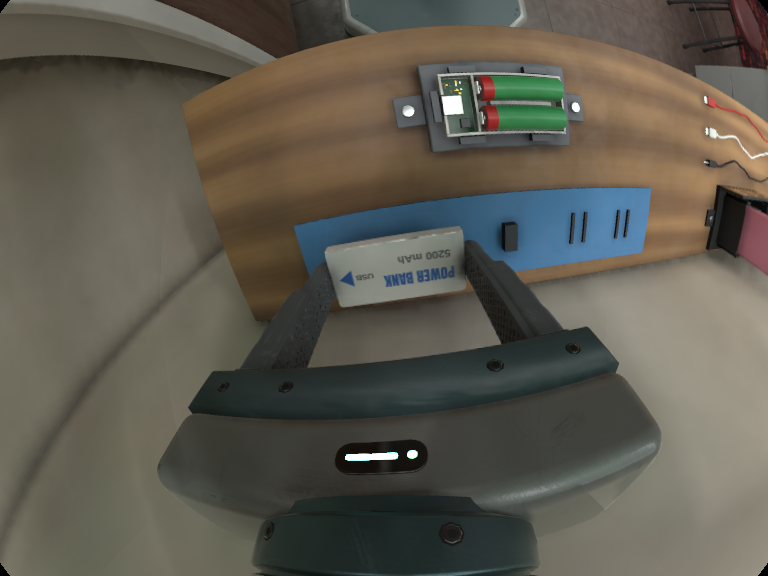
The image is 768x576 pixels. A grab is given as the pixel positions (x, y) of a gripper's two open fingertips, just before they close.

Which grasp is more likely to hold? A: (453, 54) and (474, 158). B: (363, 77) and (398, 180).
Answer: A

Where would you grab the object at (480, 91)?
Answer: [[477, 50], [493, 161]]

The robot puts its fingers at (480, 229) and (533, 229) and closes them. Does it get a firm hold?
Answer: Yes

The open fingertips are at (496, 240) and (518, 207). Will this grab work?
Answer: No

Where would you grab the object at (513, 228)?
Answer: [[488, 237], [525, 232]]

